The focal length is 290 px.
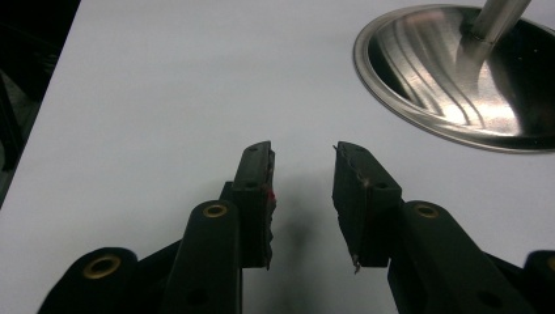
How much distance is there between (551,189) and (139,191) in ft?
0.62

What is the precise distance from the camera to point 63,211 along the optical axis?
0.13 m

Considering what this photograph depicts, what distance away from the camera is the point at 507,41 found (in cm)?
18.5

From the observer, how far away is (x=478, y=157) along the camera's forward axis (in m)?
0.14

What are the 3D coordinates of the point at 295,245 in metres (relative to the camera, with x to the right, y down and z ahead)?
(0.007, 0.036, 0.116)

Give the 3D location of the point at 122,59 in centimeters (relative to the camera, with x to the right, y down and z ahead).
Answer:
(-11.0, -6.9, 19.9)

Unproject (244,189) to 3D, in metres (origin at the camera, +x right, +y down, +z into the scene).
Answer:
(-0.008, 0.008, 0.070)

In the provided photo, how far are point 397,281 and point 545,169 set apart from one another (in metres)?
0.12

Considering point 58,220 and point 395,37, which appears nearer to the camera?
point 58,220

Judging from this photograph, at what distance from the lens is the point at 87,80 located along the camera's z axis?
0.19 meters

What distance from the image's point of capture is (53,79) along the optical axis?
0.620 ft

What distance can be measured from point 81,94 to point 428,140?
8.12 inches

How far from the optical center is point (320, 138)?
0.15 metres

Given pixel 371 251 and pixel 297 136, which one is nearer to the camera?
pixel 371 251

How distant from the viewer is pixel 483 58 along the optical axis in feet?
0.57

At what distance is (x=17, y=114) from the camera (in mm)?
1053

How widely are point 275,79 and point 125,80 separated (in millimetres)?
99

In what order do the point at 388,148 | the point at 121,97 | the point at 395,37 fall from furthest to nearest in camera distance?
the point at 395,37
the point at 121,97
the point at 388,148

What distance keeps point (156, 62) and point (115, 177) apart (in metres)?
0.10

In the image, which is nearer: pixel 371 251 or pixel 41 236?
pixel 371 251

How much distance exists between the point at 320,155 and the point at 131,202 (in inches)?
3.63

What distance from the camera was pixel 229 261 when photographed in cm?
5.1

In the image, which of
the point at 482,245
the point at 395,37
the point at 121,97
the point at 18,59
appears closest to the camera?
the point at 482,245
